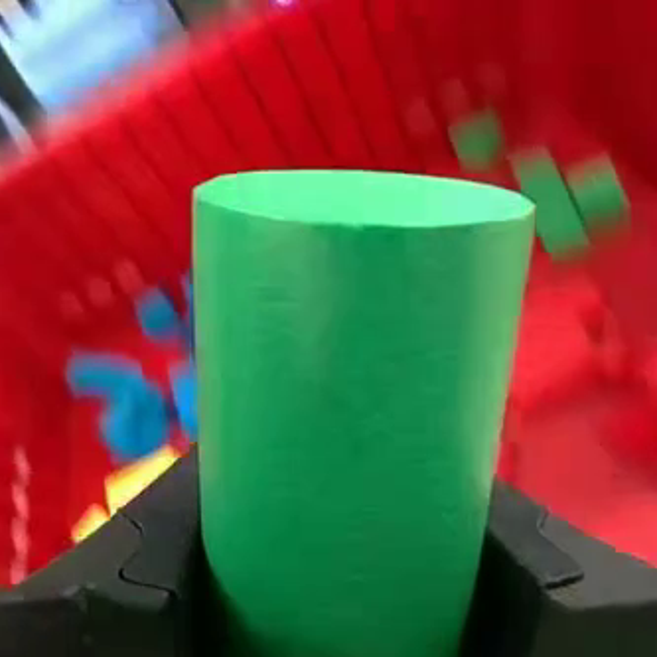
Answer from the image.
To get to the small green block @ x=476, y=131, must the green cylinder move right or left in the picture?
right
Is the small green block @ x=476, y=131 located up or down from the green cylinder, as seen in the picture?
up
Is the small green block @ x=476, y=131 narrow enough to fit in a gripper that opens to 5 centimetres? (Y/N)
Y
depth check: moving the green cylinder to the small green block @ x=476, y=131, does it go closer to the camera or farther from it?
farther
